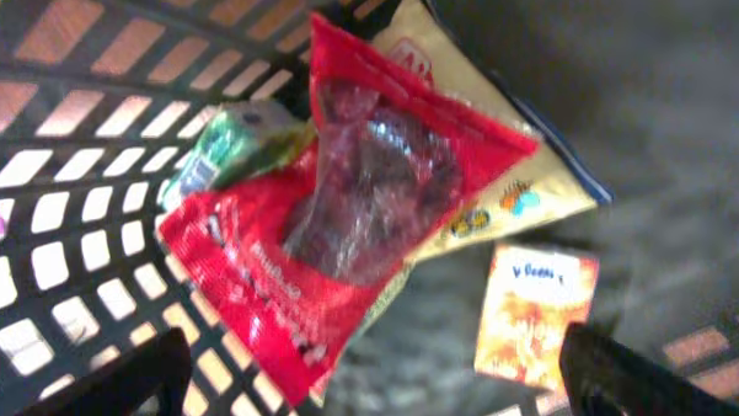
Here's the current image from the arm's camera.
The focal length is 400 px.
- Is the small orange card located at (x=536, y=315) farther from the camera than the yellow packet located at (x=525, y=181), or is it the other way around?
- the small orange card
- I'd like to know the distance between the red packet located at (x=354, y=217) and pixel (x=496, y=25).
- roughly 12.8 cm
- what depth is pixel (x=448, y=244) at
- roughly 19.7 cm
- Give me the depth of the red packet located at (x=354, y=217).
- roughly 16.2 cm
